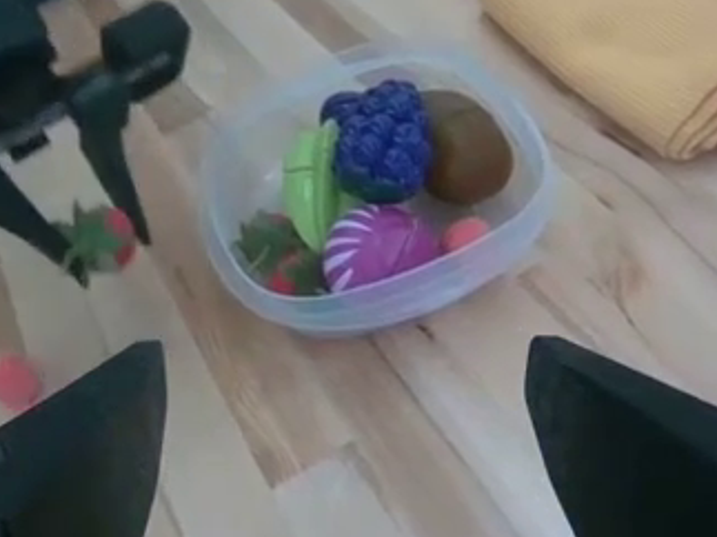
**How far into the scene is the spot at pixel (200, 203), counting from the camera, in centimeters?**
44.1 centimeters

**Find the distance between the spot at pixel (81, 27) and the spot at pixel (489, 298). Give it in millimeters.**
438 millimeters

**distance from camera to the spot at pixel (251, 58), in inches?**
20.4 inches

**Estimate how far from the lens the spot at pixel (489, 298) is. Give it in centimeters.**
36.7 centimeters

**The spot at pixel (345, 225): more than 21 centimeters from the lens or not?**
yep

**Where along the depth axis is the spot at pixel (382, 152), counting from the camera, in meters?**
0.330 meters

